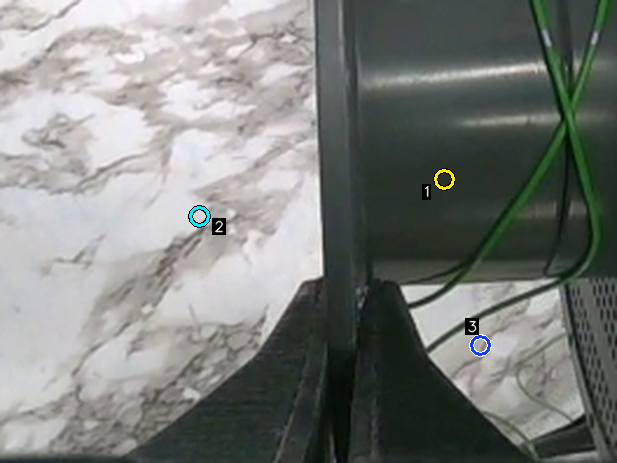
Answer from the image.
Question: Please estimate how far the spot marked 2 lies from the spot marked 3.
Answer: It's about 17.1 cm.

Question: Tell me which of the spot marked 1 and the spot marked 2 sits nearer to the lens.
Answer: The closer one is the spot marked 1.

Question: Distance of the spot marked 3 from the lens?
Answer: Its depth is about 51.3 cm.

